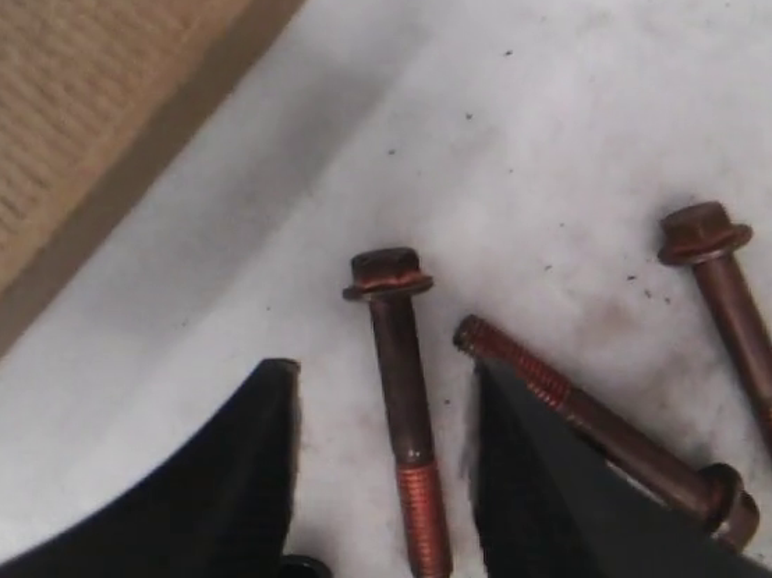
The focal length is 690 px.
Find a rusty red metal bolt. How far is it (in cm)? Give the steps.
Position in the image: (388, 275)
Edges: (385, 250), (405, 539)
Span in the image = sqrt((405 - 385)**2 + (539 - 250)**2) = 290 px
Real span ~ 6.4 cm
Depth = focal length * real span / span in the image = 690 * 6.4 / 290 = 15.2 cm
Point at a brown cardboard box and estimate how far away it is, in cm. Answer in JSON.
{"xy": [89, 34], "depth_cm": 15.7}
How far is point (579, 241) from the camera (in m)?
0.16
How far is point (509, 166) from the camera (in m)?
0.16
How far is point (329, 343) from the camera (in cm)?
15.9
